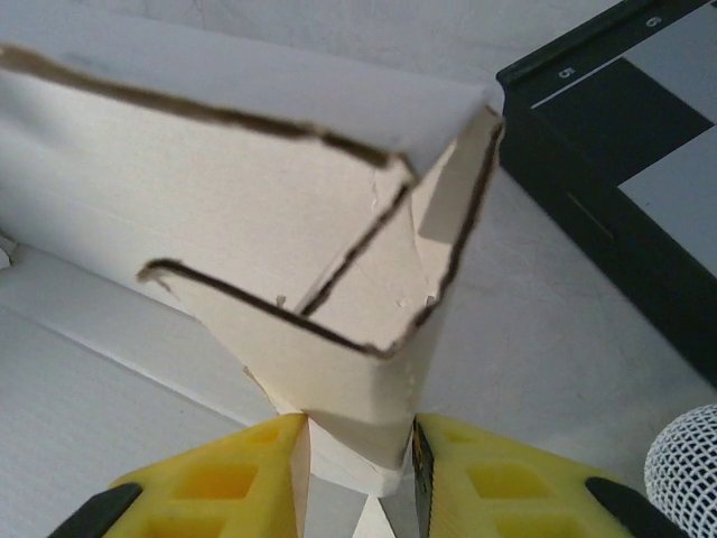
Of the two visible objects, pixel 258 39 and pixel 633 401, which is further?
pixel 258 39

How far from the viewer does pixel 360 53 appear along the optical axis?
0.759 ft

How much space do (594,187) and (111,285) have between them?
0.197 metres

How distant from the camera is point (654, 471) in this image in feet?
0.388

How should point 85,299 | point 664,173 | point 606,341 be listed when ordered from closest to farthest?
1. point 664,173
2. point 606,341
3. point 85,299

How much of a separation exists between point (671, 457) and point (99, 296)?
0.216 meters

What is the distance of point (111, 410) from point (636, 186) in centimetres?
20.6

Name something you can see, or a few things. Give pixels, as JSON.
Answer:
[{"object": "white paper box", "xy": [258, 213]}, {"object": "white mesh ball", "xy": [689, 464]}]

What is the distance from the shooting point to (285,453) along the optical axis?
0.238 ft

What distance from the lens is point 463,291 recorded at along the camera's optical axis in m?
0.172

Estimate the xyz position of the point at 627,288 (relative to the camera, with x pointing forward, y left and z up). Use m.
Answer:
(0.158, -0.099, -0.007)

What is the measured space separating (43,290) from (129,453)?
0.091 m

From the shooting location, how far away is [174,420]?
0.169 metres

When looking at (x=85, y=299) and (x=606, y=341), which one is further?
(x=85, y=299)

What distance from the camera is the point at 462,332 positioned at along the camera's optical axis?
16.6cm

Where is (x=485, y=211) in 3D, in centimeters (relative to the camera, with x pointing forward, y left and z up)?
(18.5, -5.6, 2.5)

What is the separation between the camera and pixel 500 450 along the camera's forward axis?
73mm

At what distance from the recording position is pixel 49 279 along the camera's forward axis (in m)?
0.203
